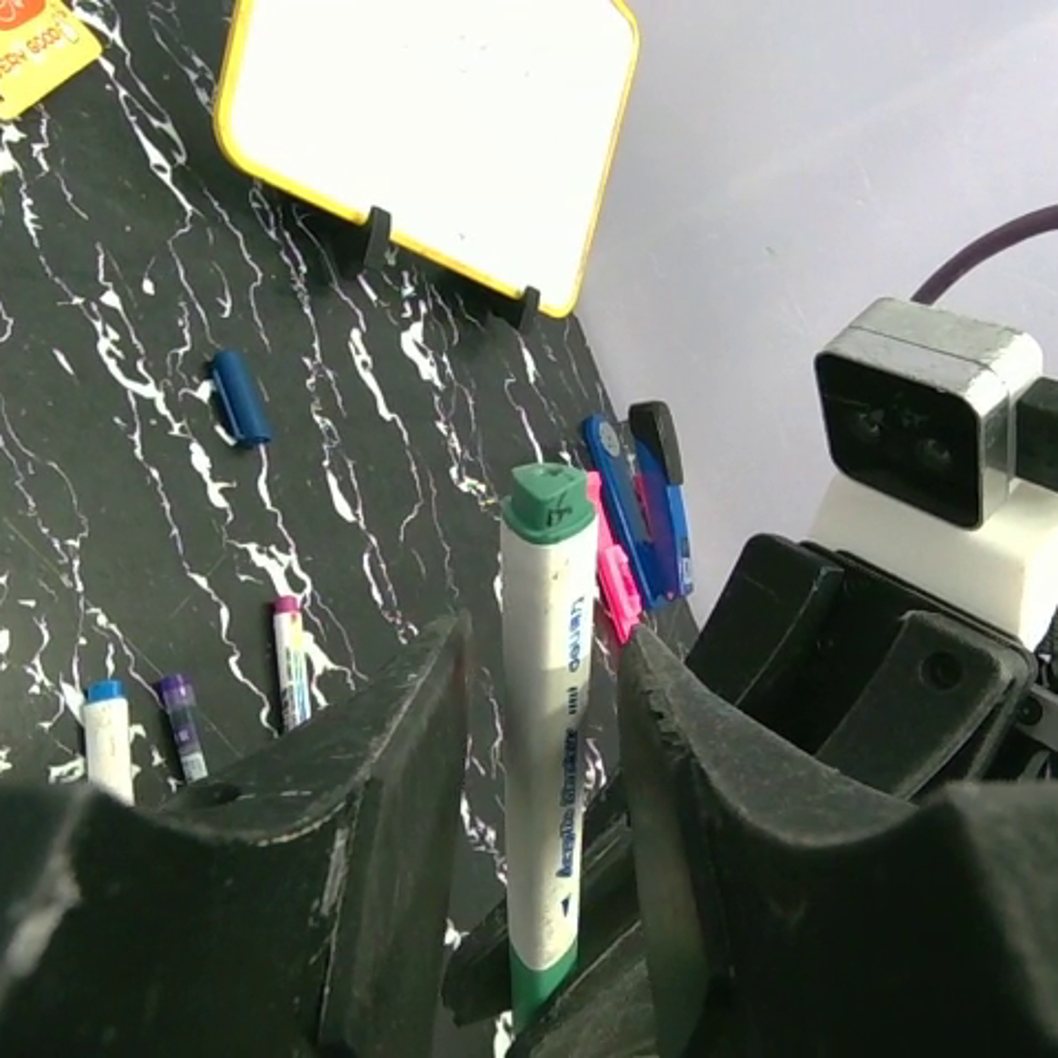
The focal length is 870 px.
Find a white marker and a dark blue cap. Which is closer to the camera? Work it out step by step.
White marker: at (549, 516), depth ≈ 11.1 cm
Dark blue cap: at (236, 386), depth ≈ 36.6 cm
Compare the depths: 11.1 < 36.6
Answer: white marker
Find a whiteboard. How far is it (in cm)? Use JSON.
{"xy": [461, 115], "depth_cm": 48.4}
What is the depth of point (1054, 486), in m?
0.181
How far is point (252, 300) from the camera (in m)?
0.403
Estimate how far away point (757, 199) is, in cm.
67.2
